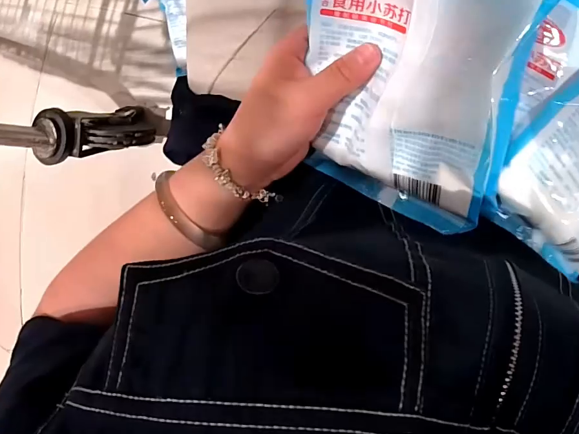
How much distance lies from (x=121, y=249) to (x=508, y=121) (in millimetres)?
254

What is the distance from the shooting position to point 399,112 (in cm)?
19.6

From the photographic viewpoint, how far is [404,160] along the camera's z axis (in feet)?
0.723

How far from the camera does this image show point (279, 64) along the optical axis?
21.7cm

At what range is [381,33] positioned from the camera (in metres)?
0.201

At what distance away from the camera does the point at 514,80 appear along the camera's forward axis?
0.192 metres

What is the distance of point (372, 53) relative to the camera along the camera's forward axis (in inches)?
8.00

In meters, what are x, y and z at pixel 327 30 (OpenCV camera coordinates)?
(0.020, -0.105, 0.206)

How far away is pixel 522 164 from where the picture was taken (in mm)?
221

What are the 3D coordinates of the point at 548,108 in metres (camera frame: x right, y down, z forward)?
(0.160, -0.071, 0.205)

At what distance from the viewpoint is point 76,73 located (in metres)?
0.532

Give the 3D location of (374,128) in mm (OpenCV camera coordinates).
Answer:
(47, -50, 215)

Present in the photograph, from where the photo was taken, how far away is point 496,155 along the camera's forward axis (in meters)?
0.213
